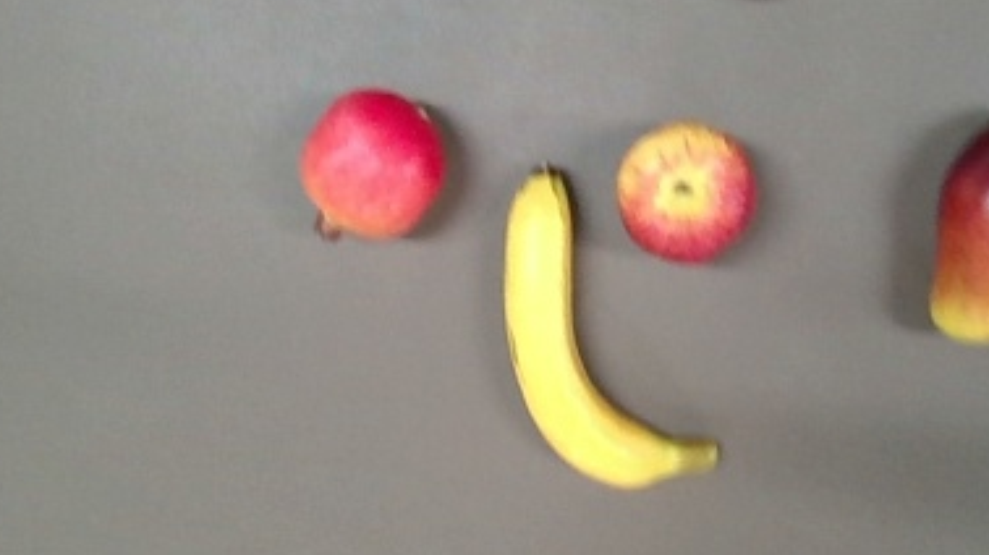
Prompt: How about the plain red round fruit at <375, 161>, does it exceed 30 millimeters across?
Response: yes

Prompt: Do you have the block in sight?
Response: no

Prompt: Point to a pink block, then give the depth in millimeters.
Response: This image doesn't seem to have a pink block in it.

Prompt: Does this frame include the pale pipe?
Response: no

